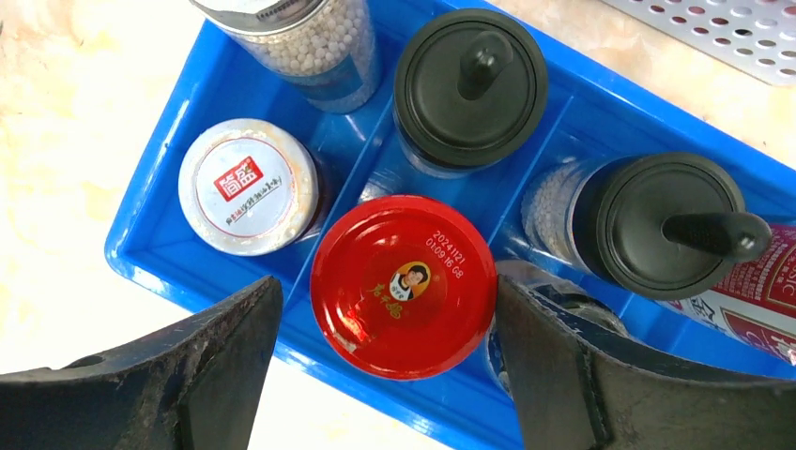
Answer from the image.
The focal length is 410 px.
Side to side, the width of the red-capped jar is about 64 mm.
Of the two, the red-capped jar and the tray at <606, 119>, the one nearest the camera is the red-capped jar.
